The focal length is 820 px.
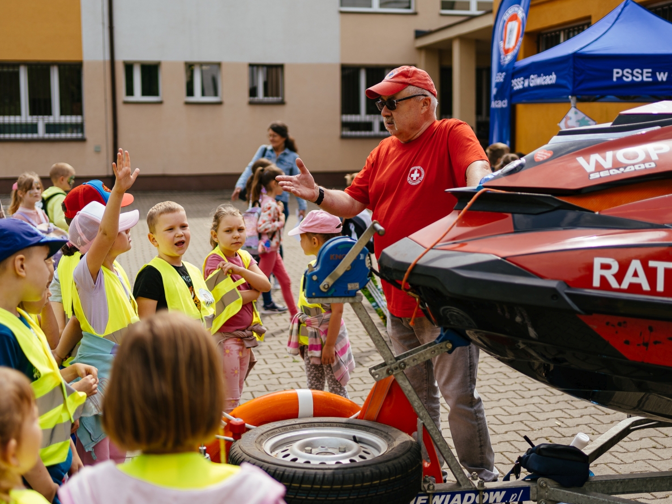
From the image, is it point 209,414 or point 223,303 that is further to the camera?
point 223,303

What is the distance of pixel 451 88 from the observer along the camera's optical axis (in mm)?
26398

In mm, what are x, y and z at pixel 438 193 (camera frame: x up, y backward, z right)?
(282, -3940, 494)

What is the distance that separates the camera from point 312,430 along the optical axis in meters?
3.36

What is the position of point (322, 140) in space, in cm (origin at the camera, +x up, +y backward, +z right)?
(333, -2464, -39)

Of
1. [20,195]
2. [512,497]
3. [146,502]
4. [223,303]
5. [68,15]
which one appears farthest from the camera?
[68,15]

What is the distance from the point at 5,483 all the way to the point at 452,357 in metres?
2.49

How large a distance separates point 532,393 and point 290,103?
19198 mm

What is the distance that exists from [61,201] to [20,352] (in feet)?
20.9

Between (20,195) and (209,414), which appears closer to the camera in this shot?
(209,414)

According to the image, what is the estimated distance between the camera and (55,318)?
13.8 ft

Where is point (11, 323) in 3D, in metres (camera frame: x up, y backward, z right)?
(-0.22, -2.64, -1.02)

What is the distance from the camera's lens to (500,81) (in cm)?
1142

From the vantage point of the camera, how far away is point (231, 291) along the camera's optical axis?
16.1 ft

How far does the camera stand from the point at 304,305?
4934mm

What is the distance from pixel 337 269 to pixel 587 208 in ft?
3.13

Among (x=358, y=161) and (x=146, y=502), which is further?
(x=358, y=161)

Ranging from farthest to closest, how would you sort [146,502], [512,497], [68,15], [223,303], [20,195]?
[68,15] > [20,195] > [223,303] > [512,497] > [146,502]

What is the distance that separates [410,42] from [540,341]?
75.6ft

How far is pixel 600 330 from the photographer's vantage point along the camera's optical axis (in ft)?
8.87

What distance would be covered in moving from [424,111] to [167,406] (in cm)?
268

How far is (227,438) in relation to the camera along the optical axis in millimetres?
3267

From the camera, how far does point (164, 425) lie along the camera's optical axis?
1747 mm
